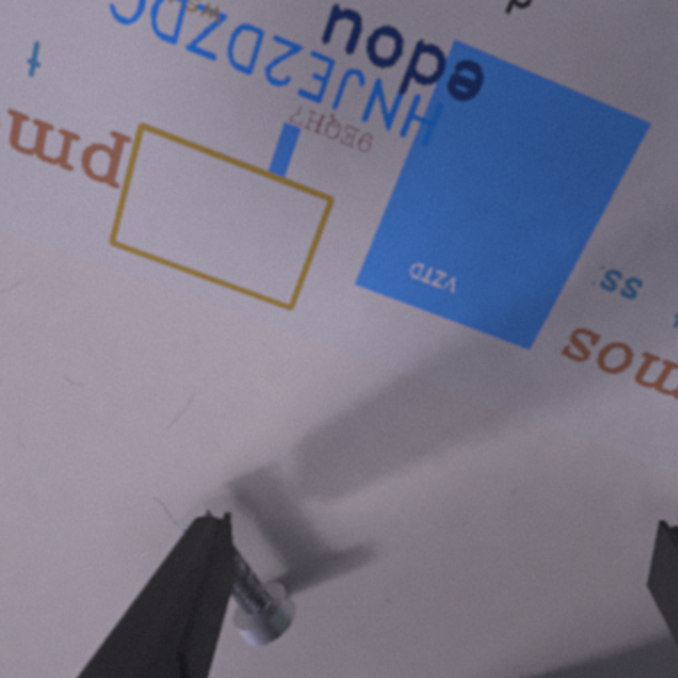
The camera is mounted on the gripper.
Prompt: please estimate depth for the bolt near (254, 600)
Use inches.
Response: ~4.3 inches

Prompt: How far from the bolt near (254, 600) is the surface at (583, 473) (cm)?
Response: ~5.4 centimeters

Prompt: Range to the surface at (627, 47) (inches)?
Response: ~3.2 inches

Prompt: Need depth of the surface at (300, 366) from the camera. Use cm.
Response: ~10.0 centimeters

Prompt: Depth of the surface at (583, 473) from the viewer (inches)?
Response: ~4.1 inches

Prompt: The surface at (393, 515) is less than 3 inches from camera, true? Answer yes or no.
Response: No

